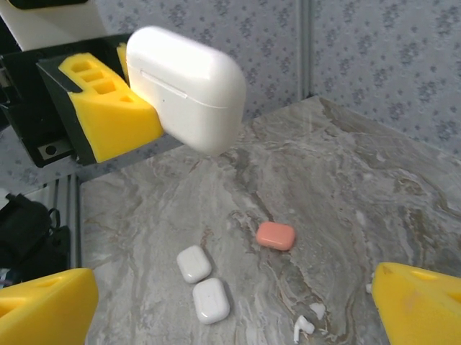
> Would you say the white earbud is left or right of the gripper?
right
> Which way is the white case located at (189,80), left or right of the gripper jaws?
left
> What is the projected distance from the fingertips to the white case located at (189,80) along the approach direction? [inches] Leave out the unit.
1.5
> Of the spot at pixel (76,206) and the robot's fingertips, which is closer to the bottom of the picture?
the robot's fingertips
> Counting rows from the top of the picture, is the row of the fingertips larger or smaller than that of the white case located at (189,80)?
larger
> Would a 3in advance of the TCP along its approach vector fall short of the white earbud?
yes
